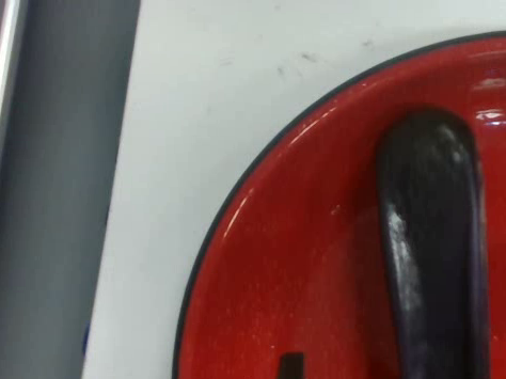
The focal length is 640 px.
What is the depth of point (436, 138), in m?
0.219
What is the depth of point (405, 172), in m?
0.220
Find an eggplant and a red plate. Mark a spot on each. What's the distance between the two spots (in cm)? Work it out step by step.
Eggplant: pixel (433, 267), depth: about 21.5 cm
Red plate: pixel (273, 311), depth: about 24.9 cm
Offset in the image plane: about 5.9 cm
Depth offset = 24.9 - 21.5 = 3.4 cm
Total distance = sqrt(offset in the image plane^2 + depth offset^2) = sqrt(5.9^2 + 3.4^2) = 6.8 cm
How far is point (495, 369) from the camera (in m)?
0.236
